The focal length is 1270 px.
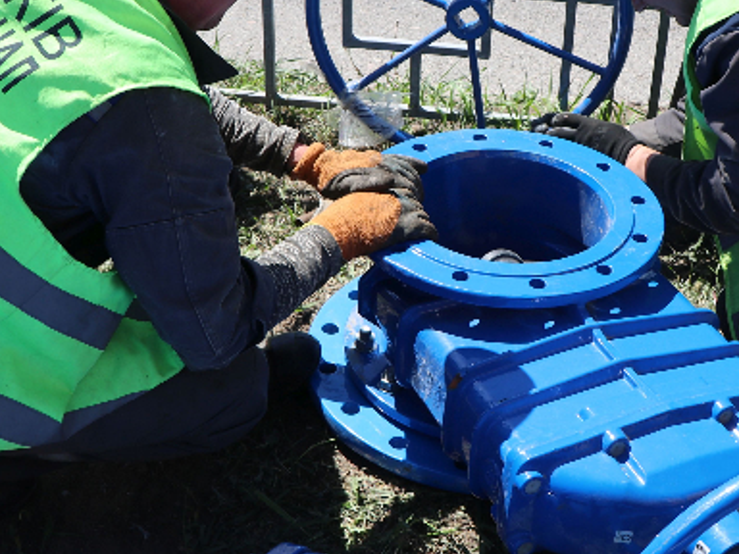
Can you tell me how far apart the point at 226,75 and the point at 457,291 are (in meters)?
0.68

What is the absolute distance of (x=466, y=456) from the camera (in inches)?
101

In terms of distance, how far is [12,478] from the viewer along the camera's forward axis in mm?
2785

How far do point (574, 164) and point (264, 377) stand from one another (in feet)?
2.81

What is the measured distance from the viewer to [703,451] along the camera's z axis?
7.72 ft

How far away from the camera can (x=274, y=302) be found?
258cm

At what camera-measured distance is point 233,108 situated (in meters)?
3.38

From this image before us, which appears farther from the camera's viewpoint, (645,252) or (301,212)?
(301,212)

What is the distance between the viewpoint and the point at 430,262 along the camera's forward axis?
260cm

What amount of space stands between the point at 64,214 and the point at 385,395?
100cm

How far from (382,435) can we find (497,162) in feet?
2.28

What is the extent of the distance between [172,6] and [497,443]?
1.05m

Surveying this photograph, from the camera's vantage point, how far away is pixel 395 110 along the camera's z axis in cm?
402

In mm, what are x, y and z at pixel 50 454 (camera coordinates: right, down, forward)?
(-662, 369, 2675)

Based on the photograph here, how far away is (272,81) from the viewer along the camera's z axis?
13.8ft

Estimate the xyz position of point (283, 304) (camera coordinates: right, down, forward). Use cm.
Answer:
(-18, 6, 262)

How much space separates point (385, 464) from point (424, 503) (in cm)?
12

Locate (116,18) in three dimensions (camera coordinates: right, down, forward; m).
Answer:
(-0.45, -0.46, 2.25)

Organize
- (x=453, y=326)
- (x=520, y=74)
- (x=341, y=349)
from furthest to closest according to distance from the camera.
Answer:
(x=520, y=74), (x=341, y=349), (x=453, y=326)

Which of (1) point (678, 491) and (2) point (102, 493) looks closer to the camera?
(1) point (678, 491)

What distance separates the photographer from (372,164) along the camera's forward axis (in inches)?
113

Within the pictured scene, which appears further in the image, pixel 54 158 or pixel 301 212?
pixel 301 212

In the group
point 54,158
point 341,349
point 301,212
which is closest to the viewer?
point 54,158
